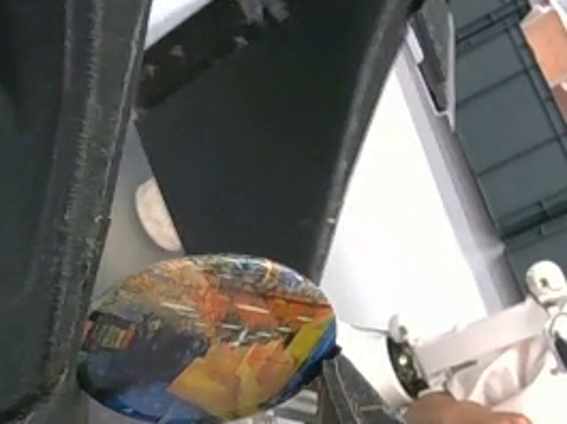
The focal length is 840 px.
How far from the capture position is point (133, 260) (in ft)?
2.731

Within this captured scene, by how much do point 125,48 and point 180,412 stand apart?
0.066 m

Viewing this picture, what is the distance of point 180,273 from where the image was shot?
121 mm

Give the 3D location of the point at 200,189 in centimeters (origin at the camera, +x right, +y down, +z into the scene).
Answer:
(-1.8, -0.5, 17.7)

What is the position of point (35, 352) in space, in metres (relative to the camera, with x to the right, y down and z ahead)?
(-0.030, 0.017, 0.099)

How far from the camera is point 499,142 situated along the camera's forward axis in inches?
87.64

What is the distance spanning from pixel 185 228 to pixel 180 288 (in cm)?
5.7

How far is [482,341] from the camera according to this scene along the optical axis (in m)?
1.087

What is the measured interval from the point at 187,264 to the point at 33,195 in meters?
0.029

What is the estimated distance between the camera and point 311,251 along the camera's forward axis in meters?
0.167

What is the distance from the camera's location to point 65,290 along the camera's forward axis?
9.9 centimetres

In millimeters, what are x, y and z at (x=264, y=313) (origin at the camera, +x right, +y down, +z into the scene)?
(-3, 16, 127)

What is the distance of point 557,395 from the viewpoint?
3.272ft

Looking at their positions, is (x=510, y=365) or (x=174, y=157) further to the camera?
(x=510, y=365)

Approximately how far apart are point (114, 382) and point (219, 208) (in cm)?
5.4

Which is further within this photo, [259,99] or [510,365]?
[510,365]

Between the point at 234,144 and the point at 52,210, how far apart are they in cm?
8.0

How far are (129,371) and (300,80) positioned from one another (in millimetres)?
71

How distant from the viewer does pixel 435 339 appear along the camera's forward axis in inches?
44.60

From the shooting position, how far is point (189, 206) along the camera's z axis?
17.8 centimetres
